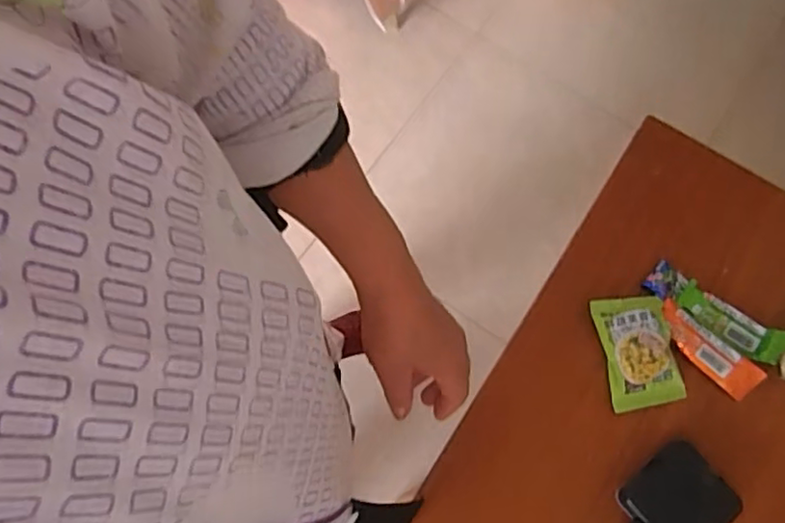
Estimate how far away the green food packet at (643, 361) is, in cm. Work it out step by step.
Edges: (624, 297), (650, 408)
True size ≈ 9.8 cm
Size in pixels = √((650 - 624)² + (408 - 297)²) = 114 px
Focal length ≈ 640 px
Depth = focal length · true size / size in pixels = 640 · 9.8 / 114 = 55.0 cm
